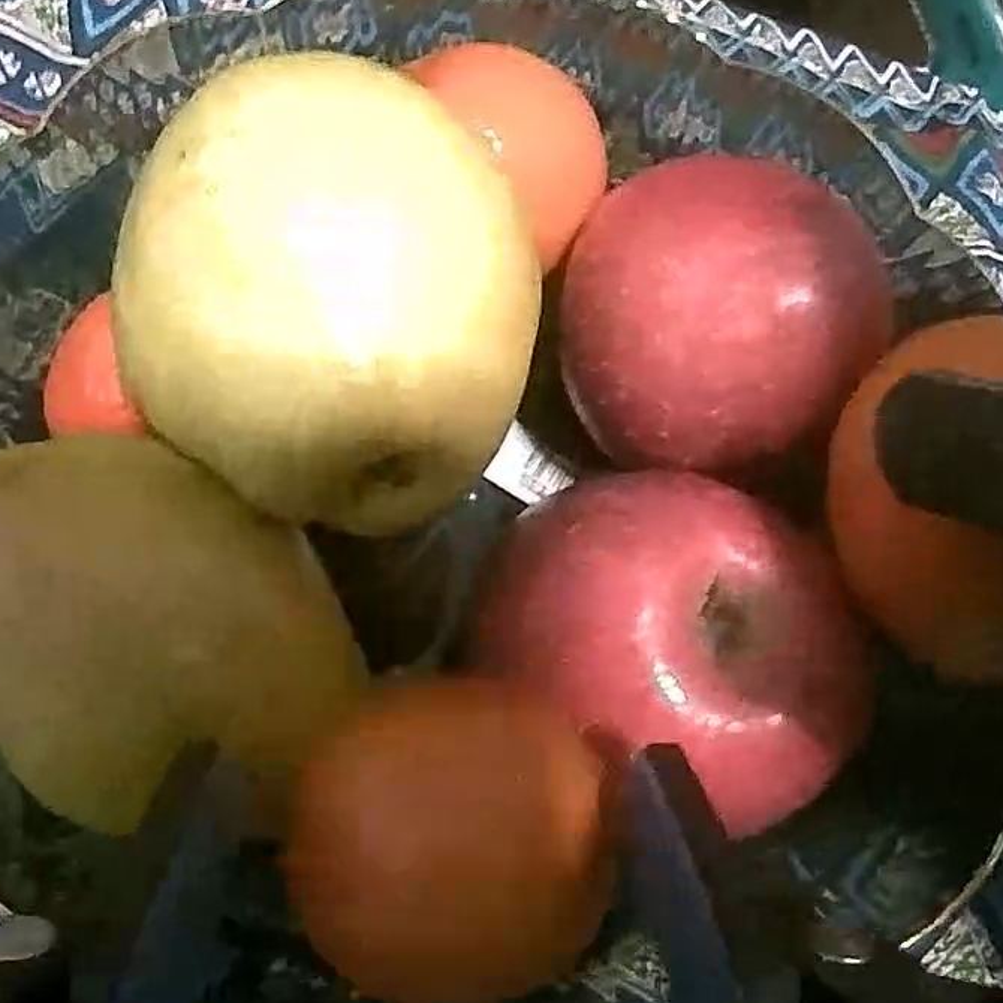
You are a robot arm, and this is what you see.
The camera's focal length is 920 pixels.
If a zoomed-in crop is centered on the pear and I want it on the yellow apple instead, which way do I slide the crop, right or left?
right
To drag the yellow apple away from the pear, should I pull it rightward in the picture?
yes
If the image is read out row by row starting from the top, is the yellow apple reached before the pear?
yes
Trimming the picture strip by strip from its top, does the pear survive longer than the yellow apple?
yes
